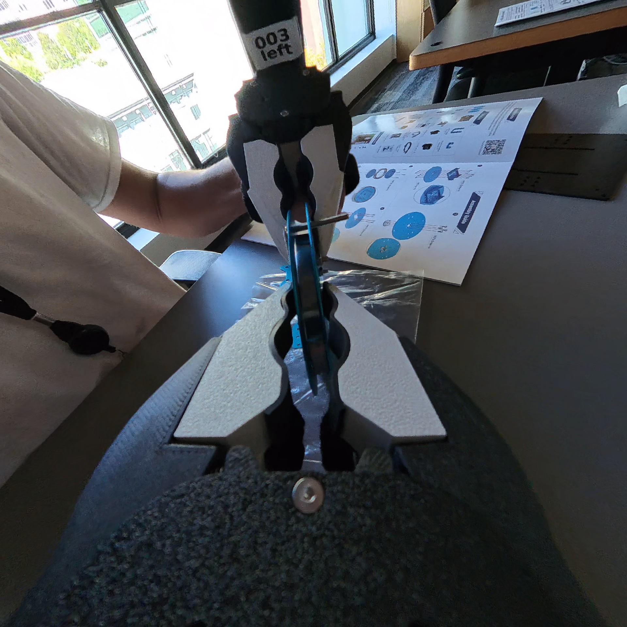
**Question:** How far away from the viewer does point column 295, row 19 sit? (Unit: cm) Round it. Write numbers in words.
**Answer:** Seventeen centimetres

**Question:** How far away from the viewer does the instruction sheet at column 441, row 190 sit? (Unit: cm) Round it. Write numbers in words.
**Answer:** Thirty-two centimetres

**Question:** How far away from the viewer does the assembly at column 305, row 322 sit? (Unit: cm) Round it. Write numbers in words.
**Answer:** Twelve centimetres

